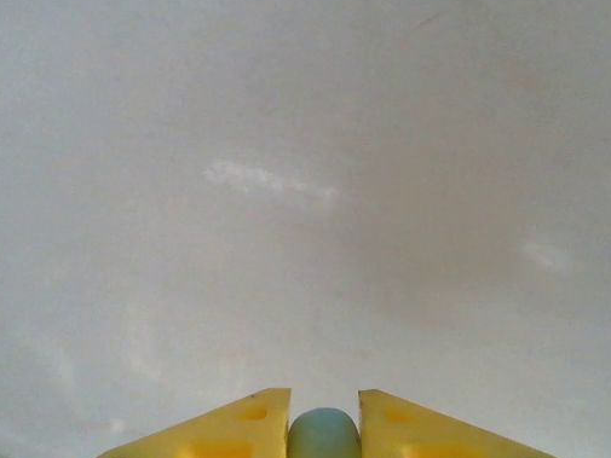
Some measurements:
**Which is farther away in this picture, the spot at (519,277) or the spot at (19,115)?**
spot at (19,115)

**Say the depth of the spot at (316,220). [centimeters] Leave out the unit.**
10.8

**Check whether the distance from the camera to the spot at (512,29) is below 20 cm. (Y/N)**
Y

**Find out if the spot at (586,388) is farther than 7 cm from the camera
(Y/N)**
Y

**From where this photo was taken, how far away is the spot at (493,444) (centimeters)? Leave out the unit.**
6.7

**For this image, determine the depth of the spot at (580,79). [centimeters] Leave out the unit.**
7.8

